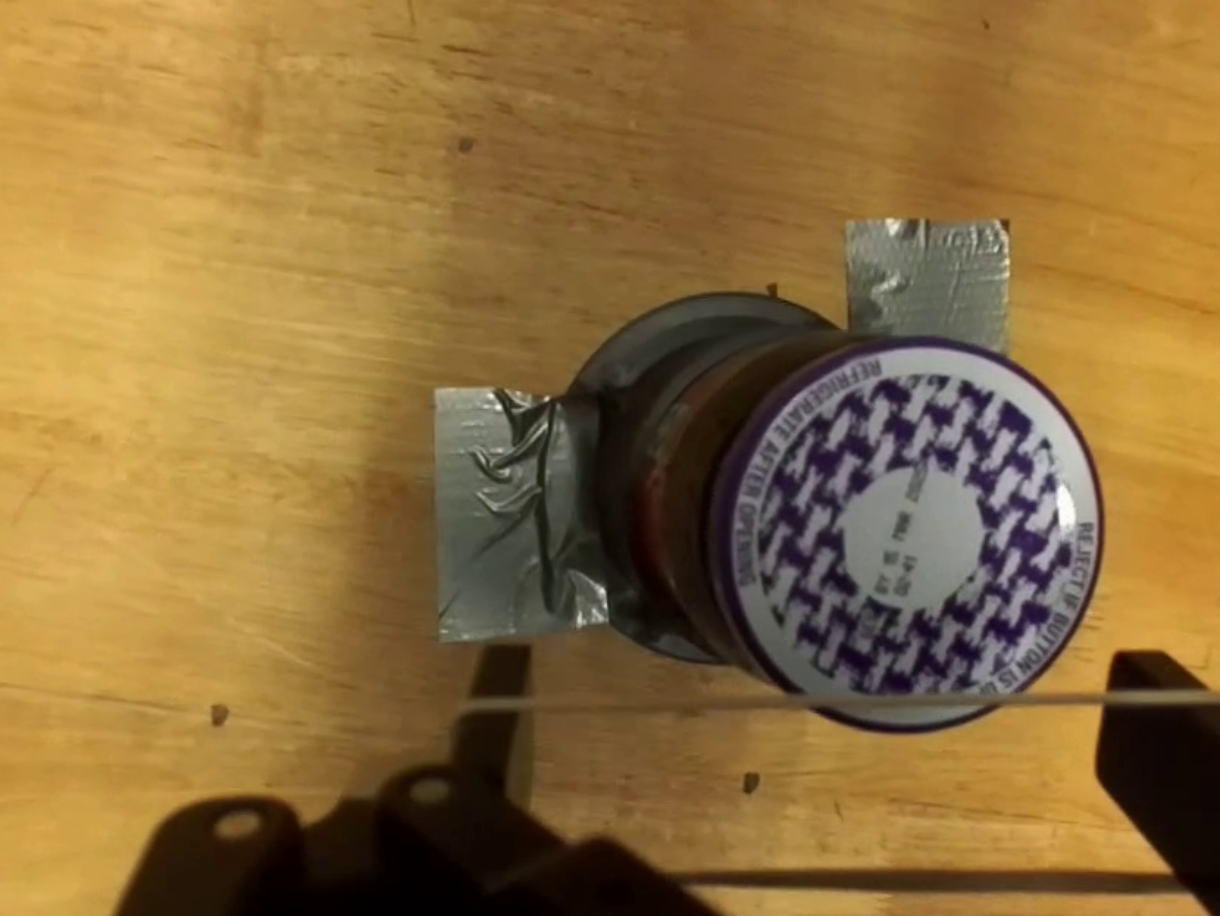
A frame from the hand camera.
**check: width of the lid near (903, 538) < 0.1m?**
yes

